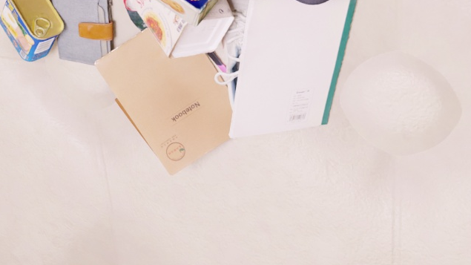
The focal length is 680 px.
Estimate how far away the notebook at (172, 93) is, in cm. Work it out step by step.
Edges: (134, 36), (210, 151)
True size ~ 20.4 cm
Size in the image = sqrt((210 - 134)**2 + (151 - 36)**2) = 138 px
Distance from the camera = focal length * true size / size in the image = 680 * 20.4 / 138 = 100.5 cm
